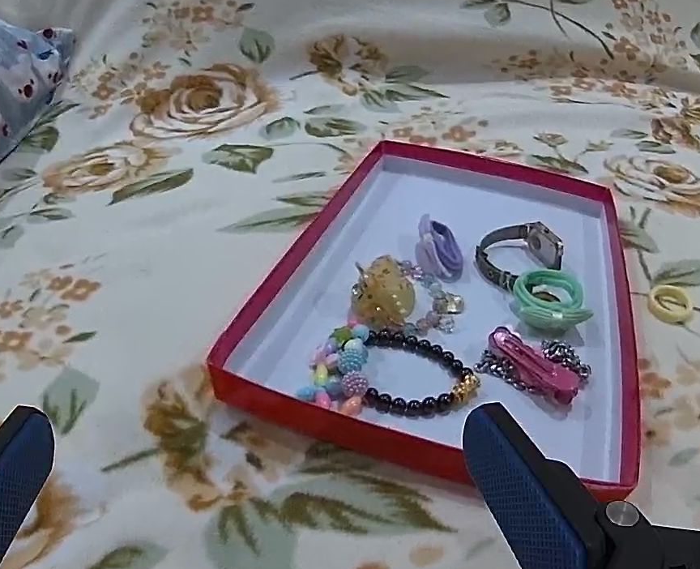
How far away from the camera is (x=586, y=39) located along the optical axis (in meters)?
0.623

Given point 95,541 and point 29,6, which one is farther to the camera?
point 29,6

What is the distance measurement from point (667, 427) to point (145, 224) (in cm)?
46.1

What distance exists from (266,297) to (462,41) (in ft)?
1.701

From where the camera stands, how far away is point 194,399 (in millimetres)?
284

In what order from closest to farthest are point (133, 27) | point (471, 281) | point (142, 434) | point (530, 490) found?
point (530, 490), point (142, 434), point (471, 281), point (133, 27)

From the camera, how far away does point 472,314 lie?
1.097 feet

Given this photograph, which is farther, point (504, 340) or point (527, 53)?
point (527, 53)

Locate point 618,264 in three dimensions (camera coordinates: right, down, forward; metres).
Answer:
(0.205, -0.012, 0.341)

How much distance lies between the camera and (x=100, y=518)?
22.8 centimetres

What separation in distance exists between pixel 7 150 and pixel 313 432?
0.635m

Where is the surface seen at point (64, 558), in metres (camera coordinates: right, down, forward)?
(-0.143, 0.149, 0.205)

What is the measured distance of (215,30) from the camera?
61.4 cm

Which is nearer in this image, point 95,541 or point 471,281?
point 95,541

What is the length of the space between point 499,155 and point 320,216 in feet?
0.857

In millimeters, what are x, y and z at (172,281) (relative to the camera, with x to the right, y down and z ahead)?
(-137, -2, 374)

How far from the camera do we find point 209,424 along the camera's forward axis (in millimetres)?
272

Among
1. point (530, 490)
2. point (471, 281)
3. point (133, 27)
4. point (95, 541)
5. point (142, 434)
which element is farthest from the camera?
point (133, 27)

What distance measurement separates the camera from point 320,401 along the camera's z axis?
271 millimetres

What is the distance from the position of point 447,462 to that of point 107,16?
751 millimetres

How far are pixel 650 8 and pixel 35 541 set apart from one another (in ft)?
3.142

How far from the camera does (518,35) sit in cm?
62.8

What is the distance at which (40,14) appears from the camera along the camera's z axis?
0.627 metres
